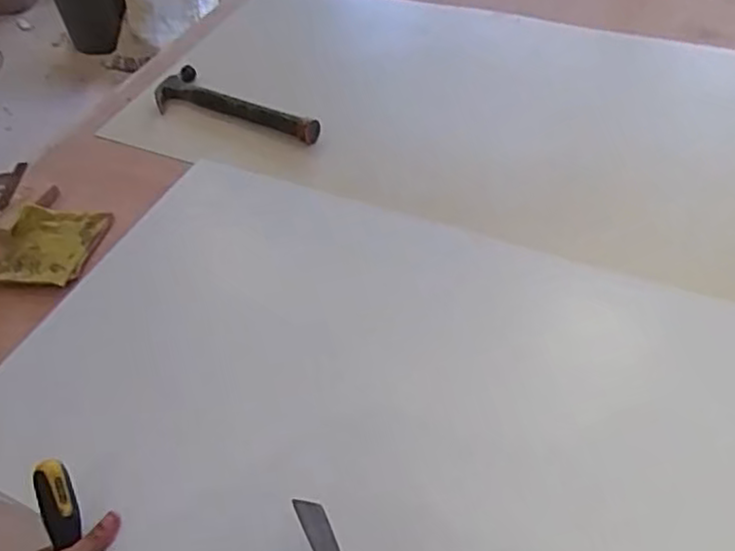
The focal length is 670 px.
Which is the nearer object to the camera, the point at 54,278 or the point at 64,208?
the point at 54,278

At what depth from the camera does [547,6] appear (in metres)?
1.292

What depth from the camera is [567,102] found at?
1.101m

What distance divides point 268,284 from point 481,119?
539mm

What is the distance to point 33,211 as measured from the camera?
2.877 ft

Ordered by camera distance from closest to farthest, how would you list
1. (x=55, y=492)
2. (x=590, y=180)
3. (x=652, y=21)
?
(x=55, y=492), (x=590, y=180), (x=652, y=21)

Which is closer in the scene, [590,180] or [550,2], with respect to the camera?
[590,180]

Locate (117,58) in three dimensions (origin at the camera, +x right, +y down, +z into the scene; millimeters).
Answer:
(-862, -748, 2308)

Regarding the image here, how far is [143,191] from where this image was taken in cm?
94.8

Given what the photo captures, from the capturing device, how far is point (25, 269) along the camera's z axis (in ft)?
2.782

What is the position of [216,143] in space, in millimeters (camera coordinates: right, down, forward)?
(-227, -198, 1003)

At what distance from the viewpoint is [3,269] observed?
842mm

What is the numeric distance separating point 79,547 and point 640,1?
1.272 meters

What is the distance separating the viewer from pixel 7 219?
2.873ft

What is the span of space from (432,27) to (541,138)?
0.268 meters

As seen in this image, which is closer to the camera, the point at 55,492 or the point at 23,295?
the point at 55,492

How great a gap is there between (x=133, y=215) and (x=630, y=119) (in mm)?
796

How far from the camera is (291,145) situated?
3.238ft

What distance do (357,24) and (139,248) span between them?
1.876ft

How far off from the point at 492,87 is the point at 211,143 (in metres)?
0.492

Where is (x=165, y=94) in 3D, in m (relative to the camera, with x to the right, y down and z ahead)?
(-0.314, -0.281, 1.039)

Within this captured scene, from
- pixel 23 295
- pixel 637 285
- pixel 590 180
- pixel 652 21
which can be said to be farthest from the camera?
pixel 652 21

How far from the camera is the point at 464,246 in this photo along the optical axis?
2.625 feet
